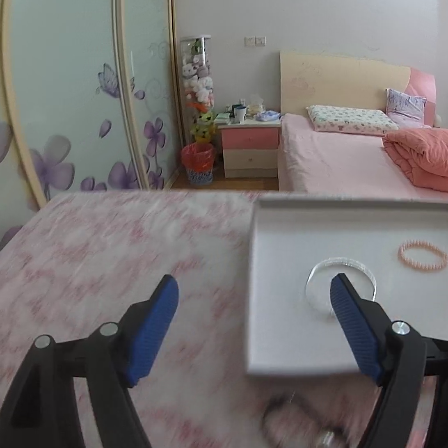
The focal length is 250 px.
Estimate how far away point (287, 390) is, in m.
0.151
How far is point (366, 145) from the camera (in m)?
1.439
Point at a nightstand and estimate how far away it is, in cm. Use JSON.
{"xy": [250, 144], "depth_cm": 187.4}
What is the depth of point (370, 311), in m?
0.078
